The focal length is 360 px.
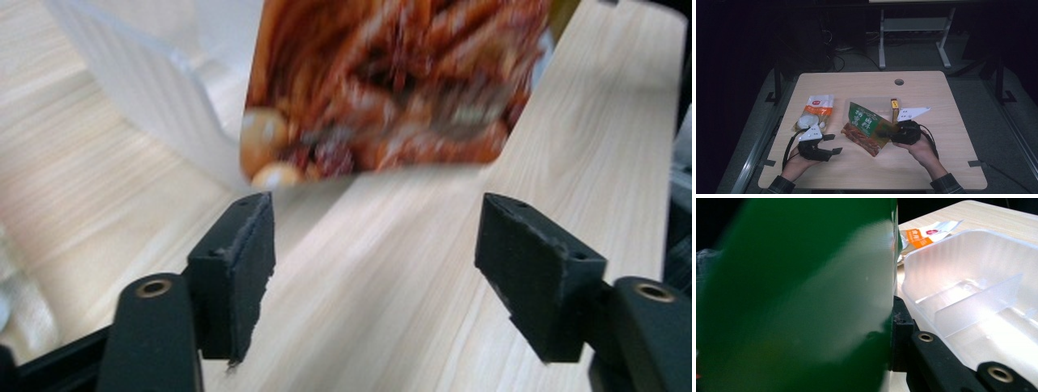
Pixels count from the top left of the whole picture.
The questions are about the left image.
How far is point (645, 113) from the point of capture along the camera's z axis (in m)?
0.284

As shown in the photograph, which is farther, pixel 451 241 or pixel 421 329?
pixel 451 241

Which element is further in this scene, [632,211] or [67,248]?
[632,211]

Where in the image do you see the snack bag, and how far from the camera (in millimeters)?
(391, 80), 160 millimeters

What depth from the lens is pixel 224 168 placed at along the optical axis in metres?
0.185

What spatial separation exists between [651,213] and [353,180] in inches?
7.53

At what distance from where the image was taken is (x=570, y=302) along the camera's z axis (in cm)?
7.0

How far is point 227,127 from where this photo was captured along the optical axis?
232mm

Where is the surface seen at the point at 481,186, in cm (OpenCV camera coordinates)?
(8.6, -0.6, 22.3)

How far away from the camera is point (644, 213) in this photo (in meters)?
0.223

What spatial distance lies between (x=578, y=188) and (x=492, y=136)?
7.7 centimetres

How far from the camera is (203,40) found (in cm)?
26.1

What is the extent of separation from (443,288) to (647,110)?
251 millimetres

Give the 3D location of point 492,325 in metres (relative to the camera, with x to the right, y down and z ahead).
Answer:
(0.071, 0.063, 0.172)

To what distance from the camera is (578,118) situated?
27.3 centimetres

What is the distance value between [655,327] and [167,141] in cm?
22.2

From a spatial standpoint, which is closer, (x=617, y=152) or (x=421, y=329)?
(x=421, y=329)

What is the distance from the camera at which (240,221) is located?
8.3 centimetres
